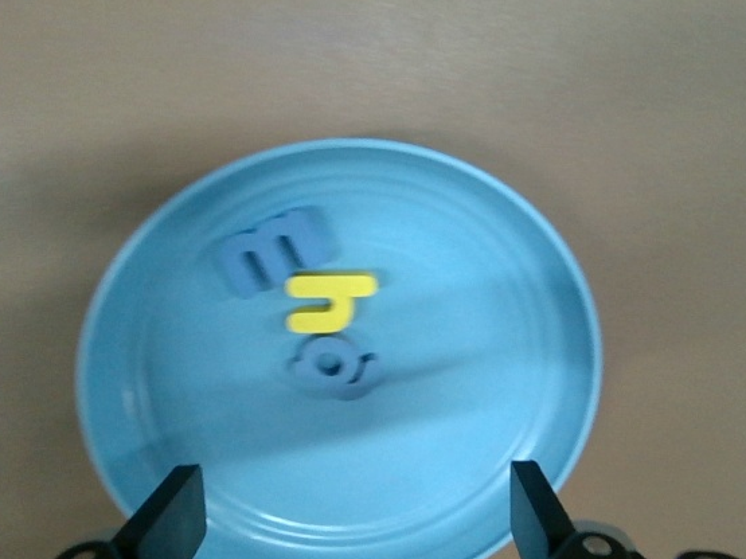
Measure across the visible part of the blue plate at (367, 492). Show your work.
Real span ≈ 19.3 cm
Edges: (78, 368), (600, 368)
Span in the image = 600 - 78 = 522 px
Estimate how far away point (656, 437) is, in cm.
25.0
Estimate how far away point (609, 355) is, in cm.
23.4
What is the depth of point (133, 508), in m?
0.198
